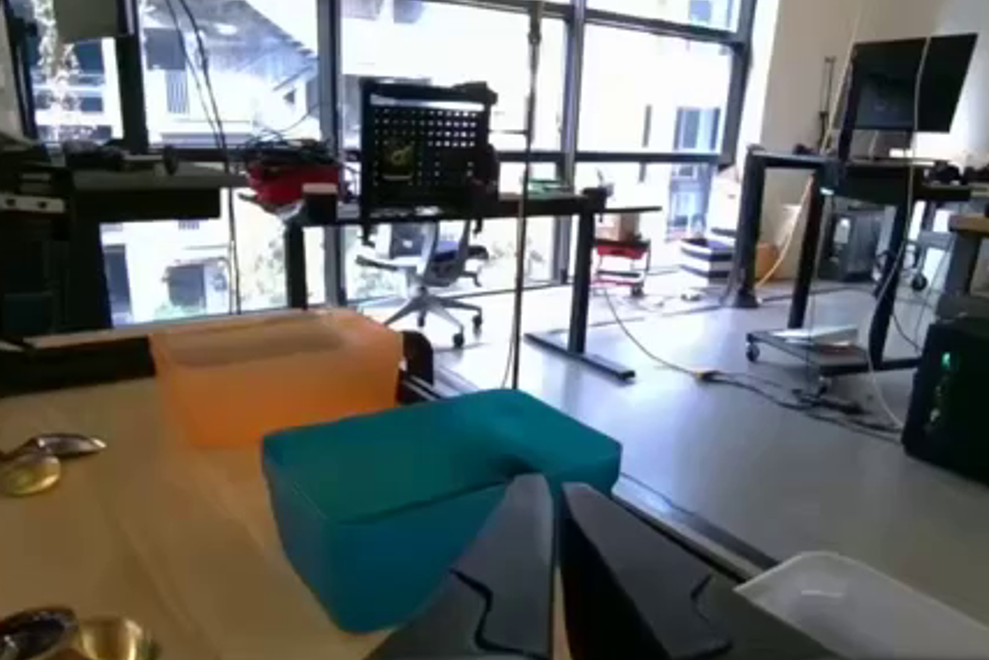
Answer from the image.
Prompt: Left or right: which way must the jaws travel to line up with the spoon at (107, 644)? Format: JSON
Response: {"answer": "left"}

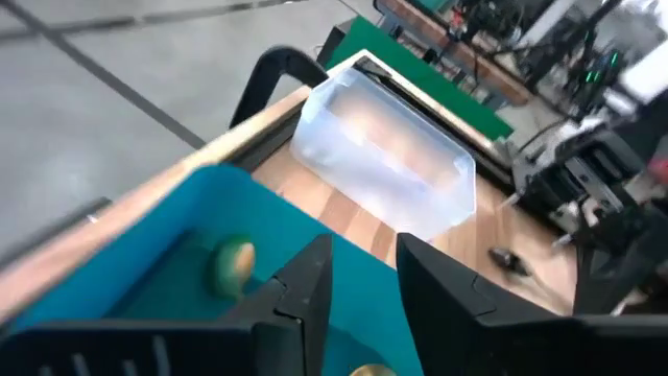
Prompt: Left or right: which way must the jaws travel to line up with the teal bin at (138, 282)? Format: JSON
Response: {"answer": "left"}

